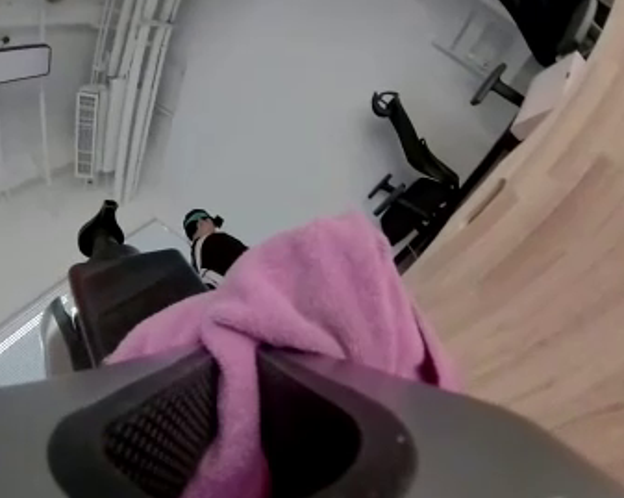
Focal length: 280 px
When pixel (176, 202) and pixel (62, 215) are compared by camera distance, the farther is pixel (176, 202).
Pixel (373, 115) and pixel (19, 273) are 10.5 feet apart.
Taking depth into account, pixel (176, 202) and pixel (62, 215) are 4.2 feet apart.
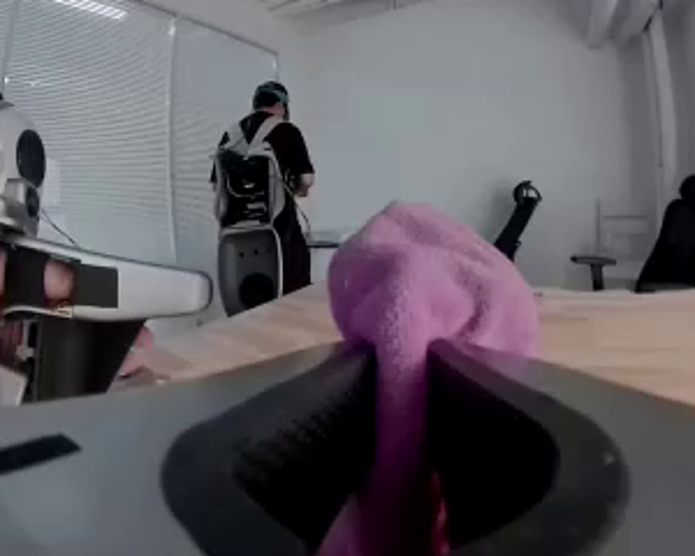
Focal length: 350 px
When pixel (587, 332) and pixel (608, 193) are compared by camera distance, the farther is pixel (608, 193).
Pixel (603, 49) and pixel (587, 332) are 7.6 feet apart.
Taking depth into account, pixel (554, 61) and pixel (608, 193) are 3.4 feet apart.
